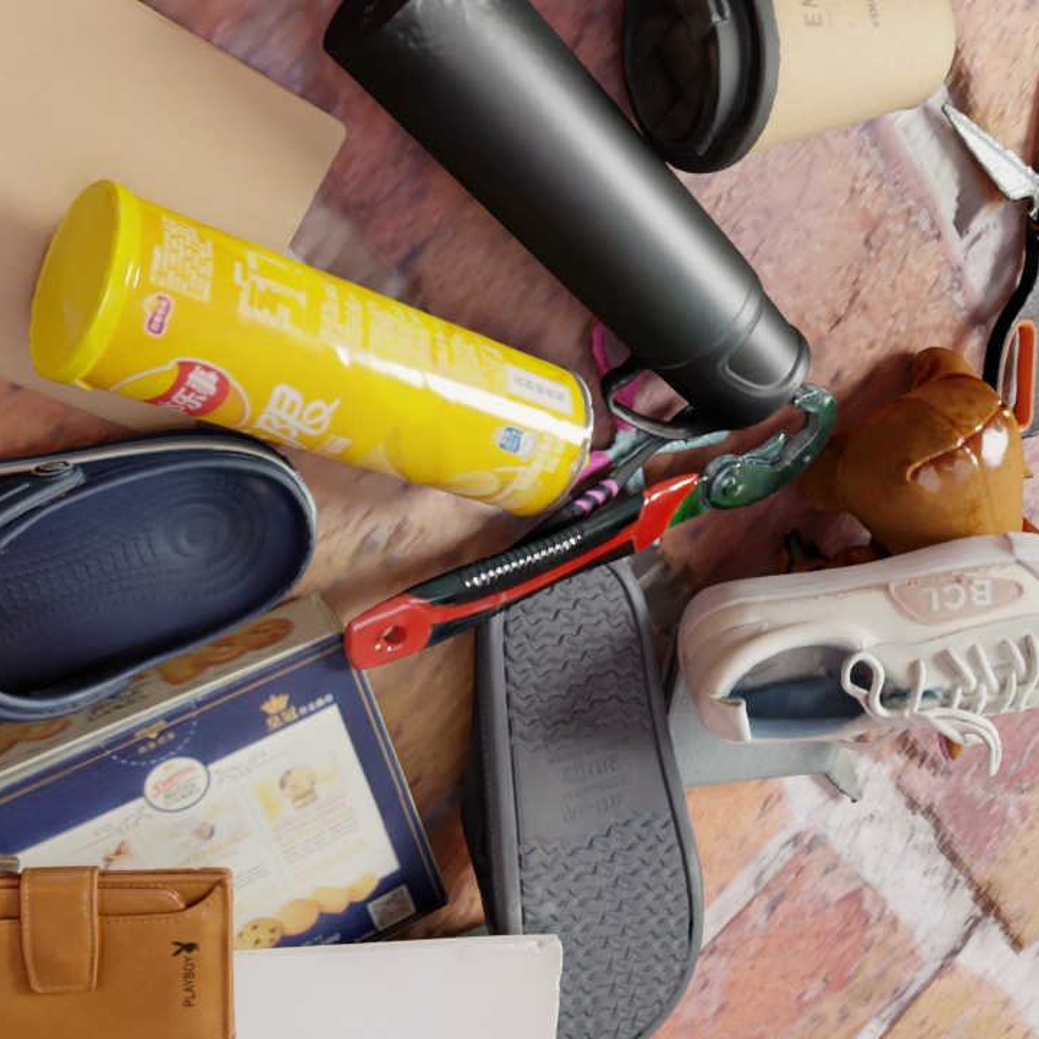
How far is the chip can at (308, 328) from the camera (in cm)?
51.6
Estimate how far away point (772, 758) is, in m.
0.70
